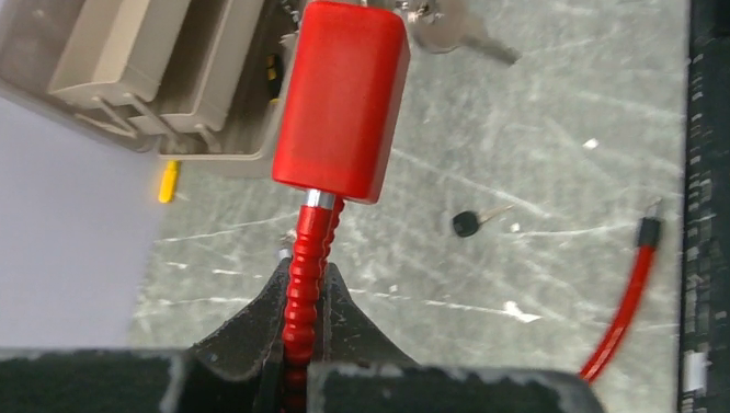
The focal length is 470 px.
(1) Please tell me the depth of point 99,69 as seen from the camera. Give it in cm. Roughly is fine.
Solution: Somewhere near 59 cm.
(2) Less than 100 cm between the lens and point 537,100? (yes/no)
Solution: Yes.
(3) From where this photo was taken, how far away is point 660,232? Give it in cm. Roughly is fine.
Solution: About 41 cm from the camera.
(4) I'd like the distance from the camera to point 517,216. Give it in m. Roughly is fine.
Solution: I'd estimate 0.48 m.
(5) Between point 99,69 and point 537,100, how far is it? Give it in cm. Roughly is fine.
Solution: Straight line: 54 cm.
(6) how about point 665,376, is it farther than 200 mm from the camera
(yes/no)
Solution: Yes.
